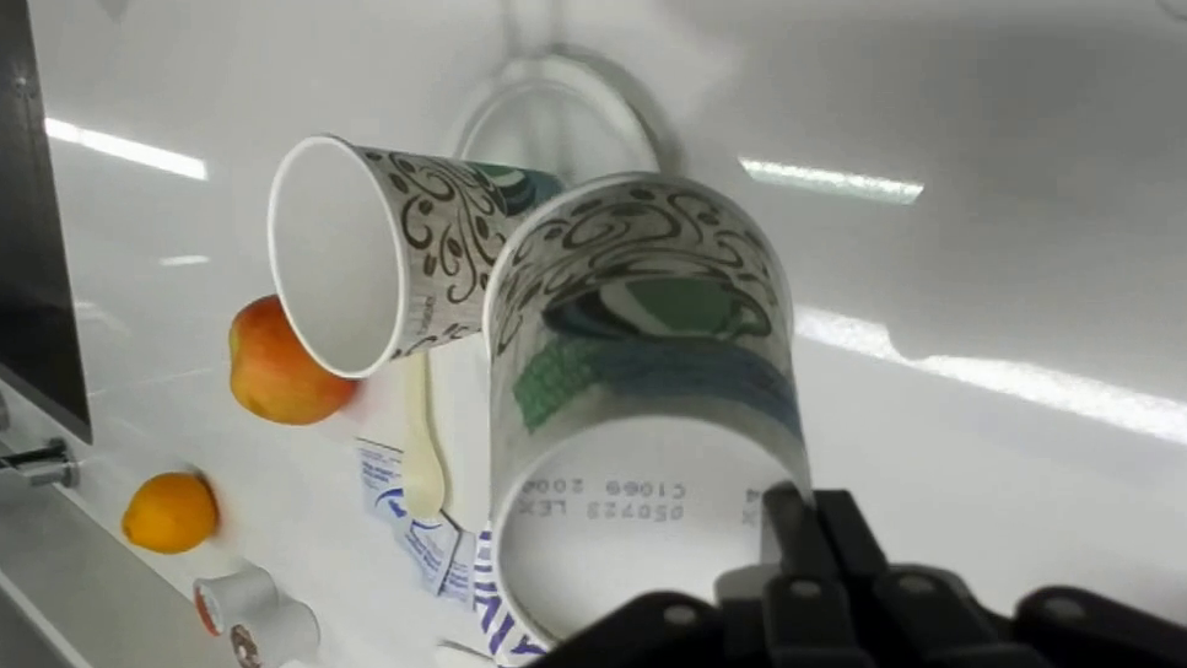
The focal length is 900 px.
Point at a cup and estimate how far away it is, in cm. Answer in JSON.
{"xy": [647, 427], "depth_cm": 16.1}
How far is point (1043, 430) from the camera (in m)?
0.30
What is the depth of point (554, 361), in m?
0.17
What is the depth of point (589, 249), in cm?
19.7
